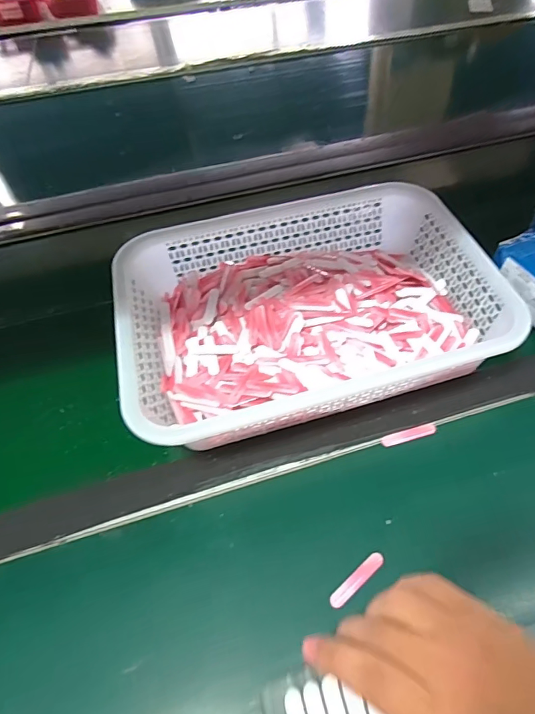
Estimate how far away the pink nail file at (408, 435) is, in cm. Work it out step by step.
Edges: (381, 443), (436, 427)
Physical size ≈ 5.3 cm
Size in the image = √((436 - 381)² + (443 - 427)²) = 57 px
Focal length ≈ 460 px
Distance = focal length × physical size / size in the image = 460 × 5.3 / 57 = 42.8 cm
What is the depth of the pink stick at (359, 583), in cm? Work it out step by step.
Edges: (382, 554), (331, 606)
Physical size ≈ 5.6 cm
Size in the image = √((382 - 331)² + (606 - 554)²) = 73 px
Distance = focal length × physical size / size in the image = 460 × 5.6 / 73 = 35.3 cm
